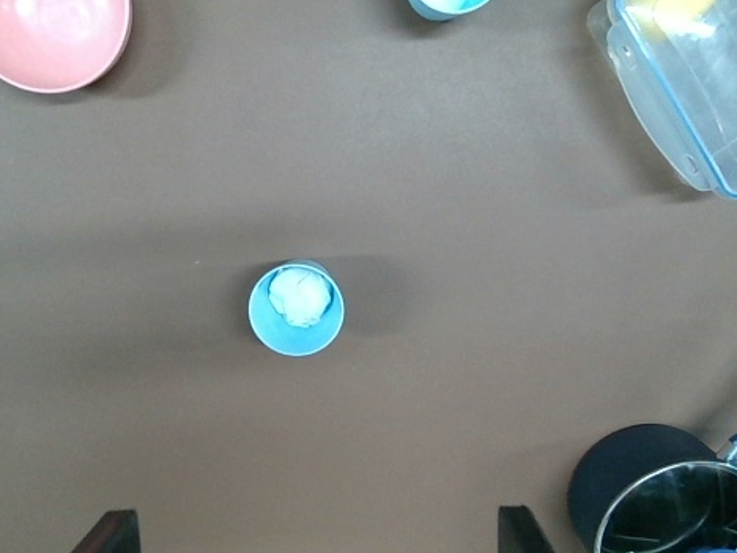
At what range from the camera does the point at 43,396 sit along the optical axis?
58.9cm

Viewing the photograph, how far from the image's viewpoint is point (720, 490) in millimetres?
565

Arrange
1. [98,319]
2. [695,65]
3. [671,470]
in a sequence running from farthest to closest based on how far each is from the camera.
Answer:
[98,319] → [671,470] → [695,65]

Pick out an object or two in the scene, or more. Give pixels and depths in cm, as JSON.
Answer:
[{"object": "pot", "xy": [629, 484], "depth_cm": 53.3}]

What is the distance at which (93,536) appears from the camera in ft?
0.430

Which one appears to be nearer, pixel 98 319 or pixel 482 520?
pixel 98 319

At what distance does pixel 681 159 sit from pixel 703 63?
0.076m

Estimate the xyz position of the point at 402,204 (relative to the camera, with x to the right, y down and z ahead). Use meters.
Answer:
(0.031, -0.066, 0.561)

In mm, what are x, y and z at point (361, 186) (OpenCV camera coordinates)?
(-7, -81, 557)

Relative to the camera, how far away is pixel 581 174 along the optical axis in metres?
0.560

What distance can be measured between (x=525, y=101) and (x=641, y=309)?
229 mm

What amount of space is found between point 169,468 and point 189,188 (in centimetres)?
28.4

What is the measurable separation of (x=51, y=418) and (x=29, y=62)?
333 mm

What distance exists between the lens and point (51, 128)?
53.6 centimetres

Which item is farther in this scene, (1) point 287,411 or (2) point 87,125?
(1) point 287,411

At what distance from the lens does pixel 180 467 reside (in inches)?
23.97

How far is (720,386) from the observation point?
23.95 inches

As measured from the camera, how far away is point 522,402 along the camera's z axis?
60.5 cm
